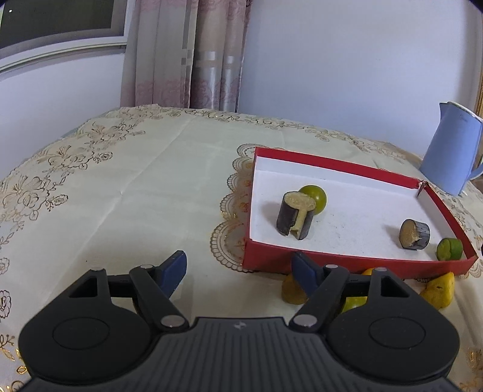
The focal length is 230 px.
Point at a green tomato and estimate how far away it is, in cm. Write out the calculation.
Position in the image: (316, 192)
Edge pixels: (307, 185), (323, 209)
Size in pixels = sqrt((323 - 307)**2 + (209 - 185)**2) = 29 px
Actual size ~ 3.1 cm
Distance from the camera = focal length * actual size / size in pixels = 230 * 3.1 / 29 = 24.6 cm
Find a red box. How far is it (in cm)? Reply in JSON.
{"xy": [369, 202], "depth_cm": 28.8}
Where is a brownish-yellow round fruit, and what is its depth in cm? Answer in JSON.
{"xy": [292, 293], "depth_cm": 15.4}
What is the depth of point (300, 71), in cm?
100.8
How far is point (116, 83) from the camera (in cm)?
71.7
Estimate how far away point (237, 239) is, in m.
0.21
